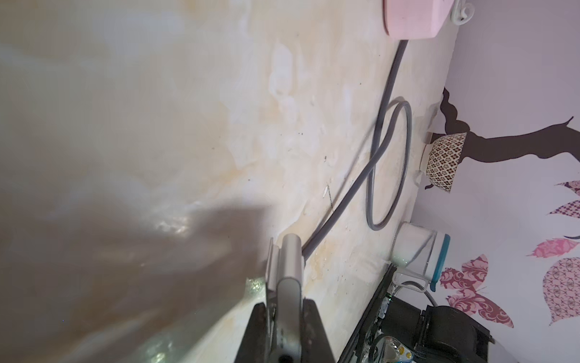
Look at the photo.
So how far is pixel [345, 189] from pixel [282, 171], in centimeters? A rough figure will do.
approximately 9 centimeters
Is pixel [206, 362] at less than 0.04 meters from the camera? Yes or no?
no
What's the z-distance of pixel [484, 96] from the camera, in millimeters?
approximately 564 millimeters
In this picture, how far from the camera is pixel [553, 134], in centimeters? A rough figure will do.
approximately 52 centimeters
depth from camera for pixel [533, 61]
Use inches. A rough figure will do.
approximately 20 inches
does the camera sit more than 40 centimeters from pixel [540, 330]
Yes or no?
yes
